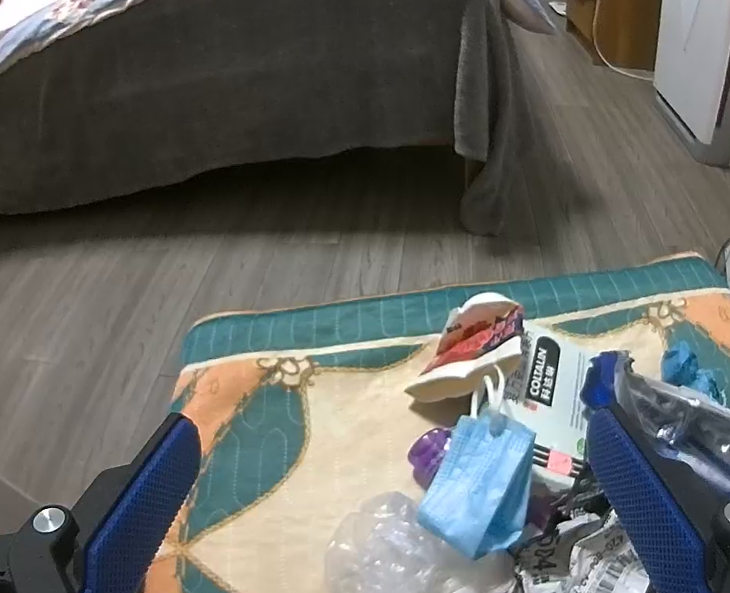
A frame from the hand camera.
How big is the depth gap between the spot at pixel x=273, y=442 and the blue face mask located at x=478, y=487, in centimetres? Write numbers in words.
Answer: Ten centimetres.
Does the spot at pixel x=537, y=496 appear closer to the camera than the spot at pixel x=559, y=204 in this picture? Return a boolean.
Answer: True
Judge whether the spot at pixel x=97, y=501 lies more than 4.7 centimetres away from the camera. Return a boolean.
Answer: True
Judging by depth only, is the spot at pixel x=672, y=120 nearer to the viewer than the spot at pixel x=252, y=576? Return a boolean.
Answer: False
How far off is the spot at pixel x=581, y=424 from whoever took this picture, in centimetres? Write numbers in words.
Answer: Twenty-nine centimetres.
